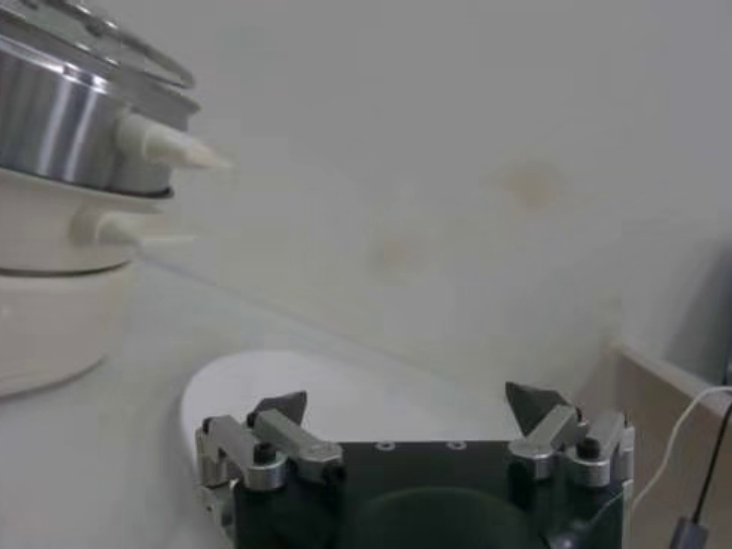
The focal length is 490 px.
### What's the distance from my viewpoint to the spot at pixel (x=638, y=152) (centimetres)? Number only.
73.9

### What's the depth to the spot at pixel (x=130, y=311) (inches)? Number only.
21.0

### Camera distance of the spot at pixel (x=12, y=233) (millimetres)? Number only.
275

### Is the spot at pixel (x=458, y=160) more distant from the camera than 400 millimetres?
yes

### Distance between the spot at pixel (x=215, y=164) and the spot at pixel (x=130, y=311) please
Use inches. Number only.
10.5

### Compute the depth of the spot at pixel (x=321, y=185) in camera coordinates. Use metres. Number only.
0.716

